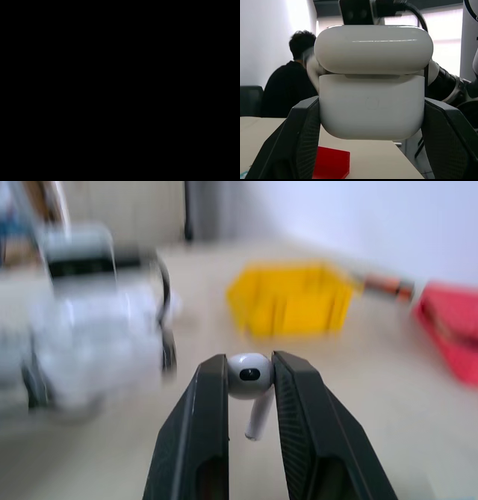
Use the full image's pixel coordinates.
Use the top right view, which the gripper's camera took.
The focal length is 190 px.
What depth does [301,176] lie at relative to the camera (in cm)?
6.5

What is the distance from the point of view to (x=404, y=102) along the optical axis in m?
0.087

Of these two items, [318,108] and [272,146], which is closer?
[272,146]

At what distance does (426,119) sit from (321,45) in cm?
5.9

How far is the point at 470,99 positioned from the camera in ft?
1.070

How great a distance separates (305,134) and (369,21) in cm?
17.0

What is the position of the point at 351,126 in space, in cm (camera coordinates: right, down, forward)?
(-0.3, 1.7, 8.7)

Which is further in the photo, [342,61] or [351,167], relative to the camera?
[351,167]

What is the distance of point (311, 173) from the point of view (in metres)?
0.079

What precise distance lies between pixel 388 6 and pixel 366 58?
147 mm

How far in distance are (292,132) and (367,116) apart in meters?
0.035

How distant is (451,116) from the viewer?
7.3 cm

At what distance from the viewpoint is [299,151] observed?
0.208 ft

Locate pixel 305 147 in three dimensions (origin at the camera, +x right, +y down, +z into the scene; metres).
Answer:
(-0.020, 0.021, 0.069)

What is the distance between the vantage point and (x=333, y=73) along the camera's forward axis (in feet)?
0.293

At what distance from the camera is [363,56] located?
7.8 cm

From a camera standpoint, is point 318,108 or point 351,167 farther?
point 351,167
